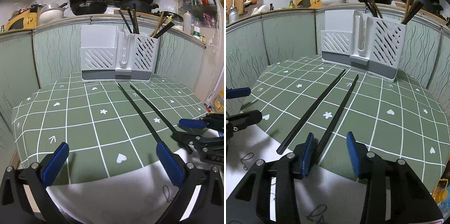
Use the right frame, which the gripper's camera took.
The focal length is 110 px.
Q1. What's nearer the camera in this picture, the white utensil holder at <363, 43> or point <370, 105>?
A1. point <370, 105>

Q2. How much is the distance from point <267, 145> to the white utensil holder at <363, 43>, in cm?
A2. 30

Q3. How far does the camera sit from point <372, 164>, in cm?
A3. 7

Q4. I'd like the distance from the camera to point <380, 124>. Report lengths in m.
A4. 0.15

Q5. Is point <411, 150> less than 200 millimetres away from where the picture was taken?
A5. Yes.

